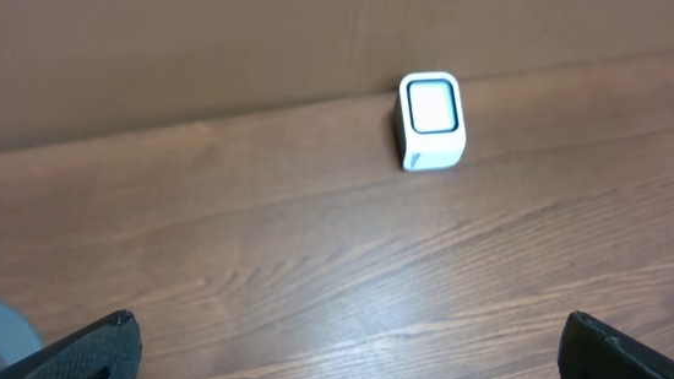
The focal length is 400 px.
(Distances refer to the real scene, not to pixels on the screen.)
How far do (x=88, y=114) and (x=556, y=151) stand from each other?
73.5 cm

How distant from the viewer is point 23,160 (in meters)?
0.586

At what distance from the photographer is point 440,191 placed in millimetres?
600

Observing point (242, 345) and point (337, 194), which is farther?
point (337, 194)

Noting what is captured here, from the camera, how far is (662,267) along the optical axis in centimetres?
56.3

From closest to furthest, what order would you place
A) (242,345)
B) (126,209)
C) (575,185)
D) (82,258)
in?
1. (242,345)
2. (82,258)
3. (126,209)
4. (575,185)

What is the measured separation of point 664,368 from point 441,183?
1.807 ft

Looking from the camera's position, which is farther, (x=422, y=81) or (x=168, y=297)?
(x=422, y=81)

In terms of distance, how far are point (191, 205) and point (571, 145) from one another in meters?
0.614

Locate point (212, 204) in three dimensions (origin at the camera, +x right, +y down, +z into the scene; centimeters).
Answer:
(-17.7, 2.1, 57.0)

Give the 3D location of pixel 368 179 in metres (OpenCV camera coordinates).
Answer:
(0.047, -0.015, 0.603)

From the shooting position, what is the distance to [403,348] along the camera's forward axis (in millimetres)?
492

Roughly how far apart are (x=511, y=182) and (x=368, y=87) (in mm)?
279

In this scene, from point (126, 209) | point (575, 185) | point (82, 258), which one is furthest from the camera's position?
point (575, 185)

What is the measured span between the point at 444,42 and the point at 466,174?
211 millimetres

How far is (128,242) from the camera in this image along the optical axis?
537 millimetres

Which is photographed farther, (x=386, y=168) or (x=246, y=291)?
(x=386, y=168)

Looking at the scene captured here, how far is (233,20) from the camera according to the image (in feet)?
1.670

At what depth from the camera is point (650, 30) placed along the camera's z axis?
2.325 feet

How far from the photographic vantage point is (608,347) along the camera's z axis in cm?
7.8

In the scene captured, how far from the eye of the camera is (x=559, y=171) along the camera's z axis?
63.1cm

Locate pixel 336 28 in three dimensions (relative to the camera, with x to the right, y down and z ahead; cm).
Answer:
(-0.1, -22.4, 55.7)

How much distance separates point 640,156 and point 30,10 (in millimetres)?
888
